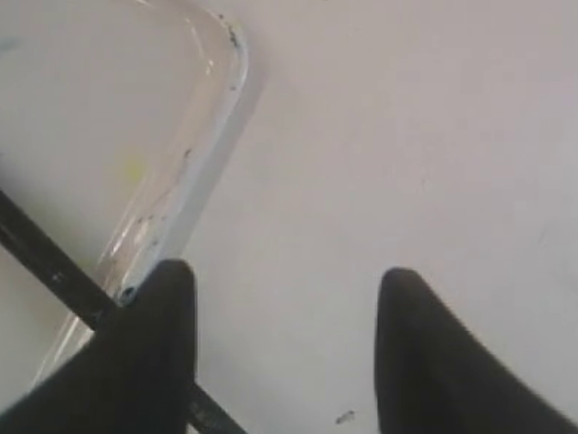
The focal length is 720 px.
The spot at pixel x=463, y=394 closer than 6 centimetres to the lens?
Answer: No
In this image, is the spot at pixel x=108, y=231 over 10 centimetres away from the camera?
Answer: Yes
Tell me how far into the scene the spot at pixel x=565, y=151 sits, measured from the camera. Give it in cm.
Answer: The camera is 31.5 centimetres from the spot at pixel x=565, y=151.
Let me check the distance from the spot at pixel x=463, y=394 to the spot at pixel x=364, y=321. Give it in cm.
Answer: I get 21.2 centimetres.
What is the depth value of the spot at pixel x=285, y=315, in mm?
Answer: The spot at pixel x=285, y=315 sits about 292 millimetres away.
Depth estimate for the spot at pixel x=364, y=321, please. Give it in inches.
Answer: 11.6 inches from the camera.
